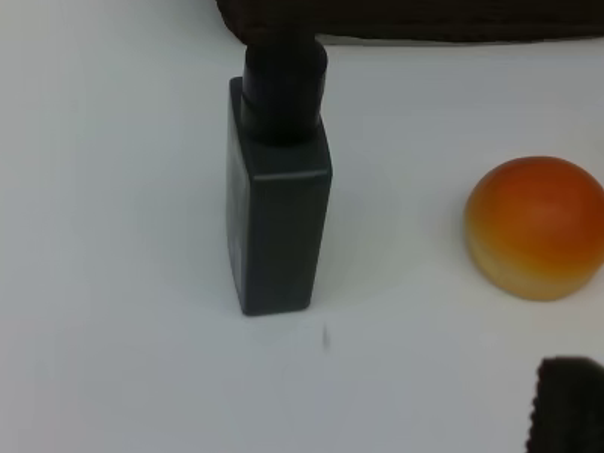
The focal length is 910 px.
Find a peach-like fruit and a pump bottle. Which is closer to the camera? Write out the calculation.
Peach-like fruit: pixel (541, 228), depth ≈ 41.2 cm
Pump bottle: pixel (279, 211), depth ≈ 35.9 cm
Depths: 35.9 < 41.2
Closer: pump bottle
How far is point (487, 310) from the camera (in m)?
0.44
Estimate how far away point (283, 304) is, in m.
0.43
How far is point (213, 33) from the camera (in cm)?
57.3
